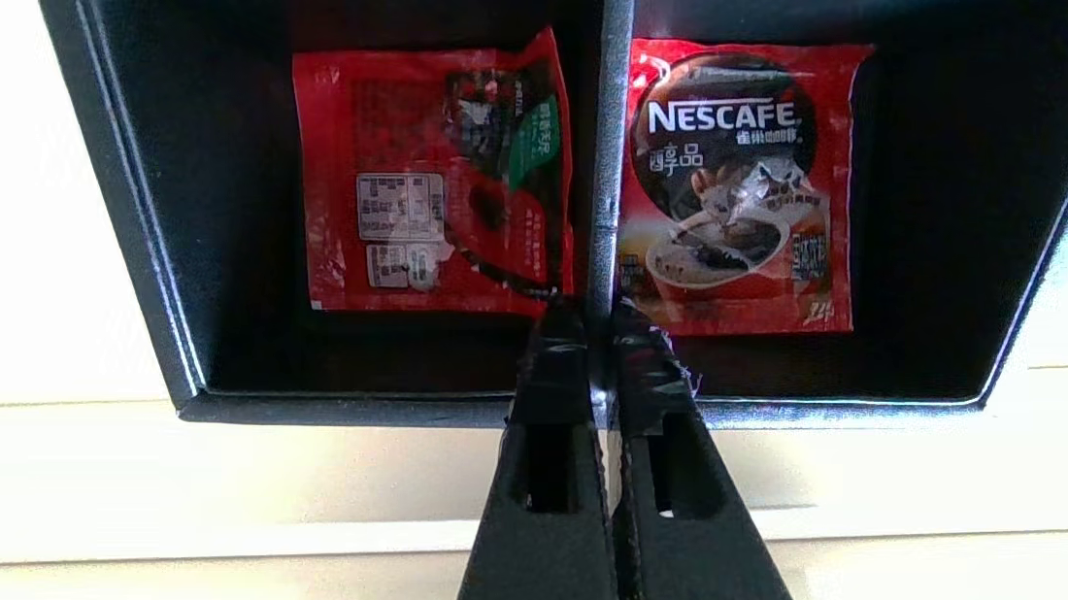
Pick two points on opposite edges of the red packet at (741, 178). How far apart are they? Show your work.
Actual span ≈ 7.7 cm
Edge pixels: (731, 333), (751, 46)
Apparent span = √((751 − 731)² + (333 − 46)²) = 288 px
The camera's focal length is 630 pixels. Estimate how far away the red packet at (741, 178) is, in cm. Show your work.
Distance from the camera = focal length × actual span ÷ apparent span = 630 × 7.7 ÷ 288 = 16.8 cm
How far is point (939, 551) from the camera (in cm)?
17.8
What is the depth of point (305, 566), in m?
0.181
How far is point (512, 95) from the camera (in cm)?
16.4
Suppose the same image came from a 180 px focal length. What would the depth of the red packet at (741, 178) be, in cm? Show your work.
Distance from the camera = focal length × actual span ÷ apparent span = 180 × 7.7 ÷ 288 = 4.8 cm
